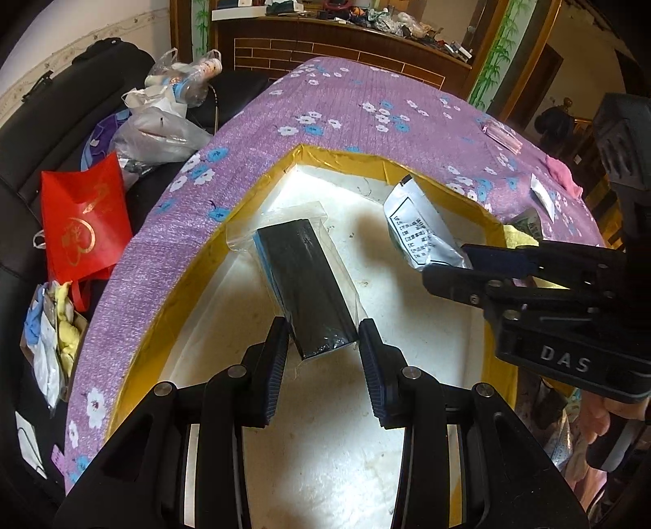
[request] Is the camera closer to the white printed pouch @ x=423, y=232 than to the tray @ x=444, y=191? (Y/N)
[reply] Y
